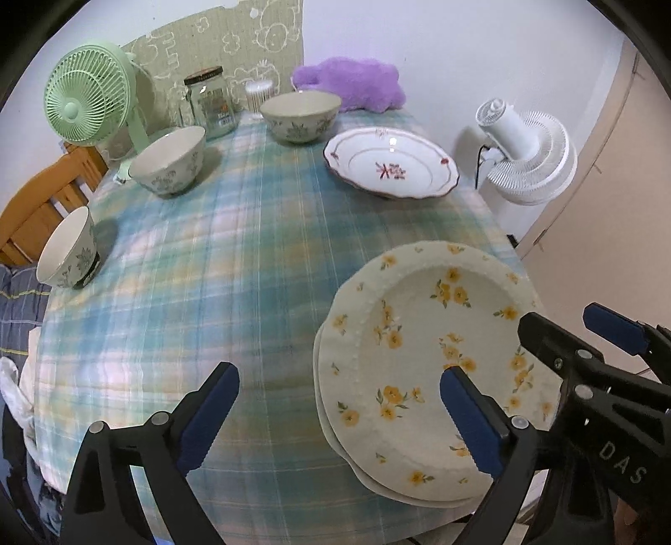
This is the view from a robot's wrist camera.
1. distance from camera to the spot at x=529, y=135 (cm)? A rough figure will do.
39 cm.
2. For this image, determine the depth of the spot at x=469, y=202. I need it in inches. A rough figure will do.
12 in.
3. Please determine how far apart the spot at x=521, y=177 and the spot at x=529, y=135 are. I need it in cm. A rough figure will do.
11 cm.
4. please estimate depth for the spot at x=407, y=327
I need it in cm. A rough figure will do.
20 cm.
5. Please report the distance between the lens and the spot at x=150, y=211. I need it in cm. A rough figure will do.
29 cm.
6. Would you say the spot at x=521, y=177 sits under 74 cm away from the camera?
Yep.
